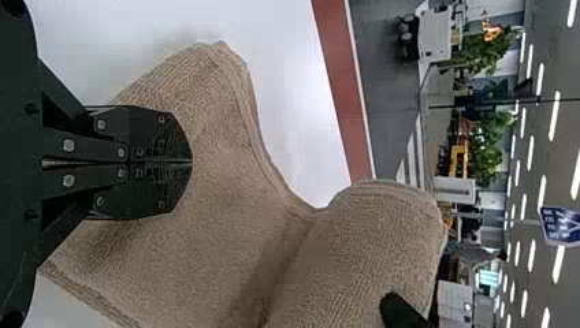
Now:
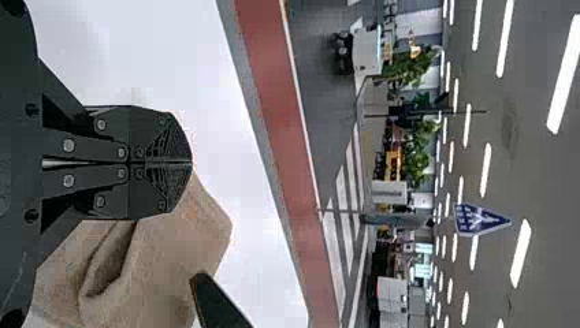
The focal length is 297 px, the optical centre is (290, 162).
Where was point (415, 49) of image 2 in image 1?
[493, 30]
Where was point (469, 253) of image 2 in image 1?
[553, 265]
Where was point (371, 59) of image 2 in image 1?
[439, 43]
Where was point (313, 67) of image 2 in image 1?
[375, 54]
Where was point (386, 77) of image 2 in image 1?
[454, 64]
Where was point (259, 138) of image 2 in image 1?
hidden
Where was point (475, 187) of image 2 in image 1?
[563, 188]
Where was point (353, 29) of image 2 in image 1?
[419, 11]
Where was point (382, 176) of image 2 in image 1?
[446, 173]
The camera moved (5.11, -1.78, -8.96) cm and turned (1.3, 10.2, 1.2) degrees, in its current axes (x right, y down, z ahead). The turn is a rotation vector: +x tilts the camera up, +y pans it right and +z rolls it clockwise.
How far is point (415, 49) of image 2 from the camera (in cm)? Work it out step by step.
Same point in image 1: (493, 30)
Lens distortion: small
Corrected for the turn = (493, 30) rotated by (-1.3, -10.2, -1.2) degrees = (419, 47)
Shift in x = 419 - 415 = 4 px, too small to triangulate
Estimated depth ≈ 849.2 cm
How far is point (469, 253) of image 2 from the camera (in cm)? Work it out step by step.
Same point in image 1: (553, 265)
Lens distortion: small
Corrected for the turn = (553, 265) rotated by (-1.3, -10.2, -1.2) degrees = (474, 255)
Shift in x = 474 - 469 = 5 px, too small to triangulate
Estimated depth ≈ 708.2 cm
